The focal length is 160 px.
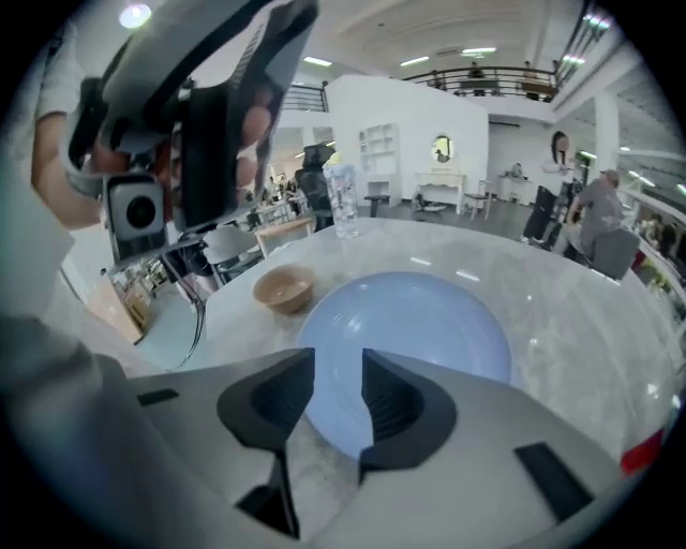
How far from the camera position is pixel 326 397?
15.2cm

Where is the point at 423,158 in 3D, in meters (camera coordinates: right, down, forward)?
(1.787, -2.417, 2.860)

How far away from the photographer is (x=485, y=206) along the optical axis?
8.432 feet

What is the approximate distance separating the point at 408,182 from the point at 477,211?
5.471 ft

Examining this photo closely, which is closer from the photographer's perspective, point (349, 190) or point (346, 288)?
point (346, 288)

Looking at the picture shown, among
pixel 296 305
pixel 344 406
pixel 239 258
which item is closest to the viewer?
pixel 344 406

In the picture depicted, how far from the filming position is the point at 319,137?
14.491 feet

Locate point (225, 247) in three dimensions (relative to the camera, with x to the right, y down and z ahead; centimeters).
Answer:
(-82.7, -16.2, 100.5)

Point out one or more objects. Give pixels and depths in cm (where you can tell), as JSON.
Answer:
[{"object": "pale blue plate", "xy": [423, 328], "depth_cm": 20.6}, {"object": "yellow cap", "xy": [334, 159], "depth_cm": 38.7}, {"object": "red cup", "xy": [643, 451]}, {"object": "small brown bowl", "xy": [284, 286], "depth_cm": 31.5}]

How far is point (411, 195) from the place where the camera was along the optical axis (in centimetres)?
351.5

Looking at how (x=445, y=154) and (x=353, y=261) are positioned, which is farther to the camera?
(x=445, y=154)

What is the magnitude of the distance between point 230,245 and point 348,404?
48.80 inches

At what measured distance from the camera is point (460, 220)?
240.1 centimetres

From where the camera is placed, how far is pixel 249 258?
1305 mm

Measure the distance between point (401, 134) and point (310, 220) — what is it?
357.8cm

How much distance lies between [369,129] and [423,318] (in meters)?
4.621

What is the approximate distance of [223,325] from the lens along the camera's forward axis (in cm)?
26.8

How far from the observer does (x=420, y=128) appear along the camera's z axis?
99.10 inches
